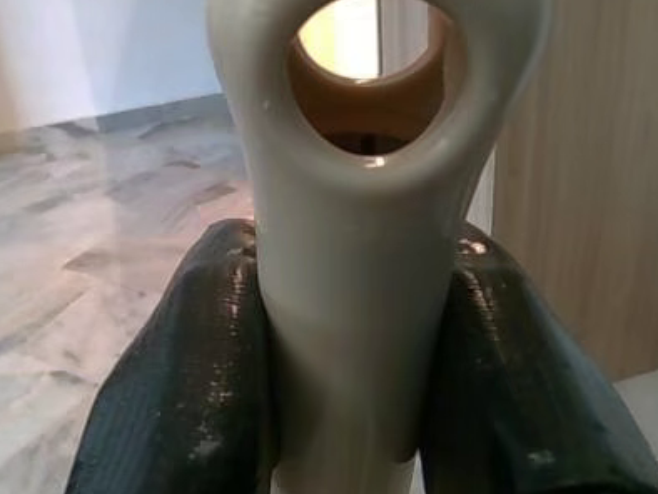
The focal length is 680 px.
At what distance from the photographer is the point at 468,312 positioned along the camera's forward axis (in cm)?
7.4

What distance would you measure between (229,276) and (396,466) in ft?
0.114

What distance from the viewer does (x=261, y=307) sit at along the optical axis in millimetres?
71

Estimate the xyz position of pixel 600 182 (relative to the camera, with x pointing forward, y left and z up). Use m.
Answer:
(1.000, -0.390, 0.094)

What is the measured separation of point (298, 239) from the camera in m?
0.064

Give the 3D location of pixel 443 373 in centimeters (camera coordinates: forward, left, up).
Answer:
(7.7, -1.2, -1.4)

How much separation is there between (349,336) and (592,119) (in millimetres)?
960

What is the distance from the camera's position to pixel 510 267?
81 millimetres

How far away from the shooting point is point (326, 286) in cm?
6.5

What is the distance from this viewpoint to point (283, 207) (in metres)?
0.064

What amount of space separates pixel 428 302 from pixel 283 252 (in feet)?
0.053

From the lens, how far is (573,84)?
905 millimetres

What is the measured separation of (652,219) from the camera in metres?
1.072

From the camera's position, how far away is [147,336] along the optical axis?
71 millimetres

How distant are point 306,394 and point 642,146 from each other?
103.9 centimetres

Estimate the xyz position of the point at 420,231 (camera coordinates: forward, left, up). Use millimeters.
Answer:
(63, -8, 2)
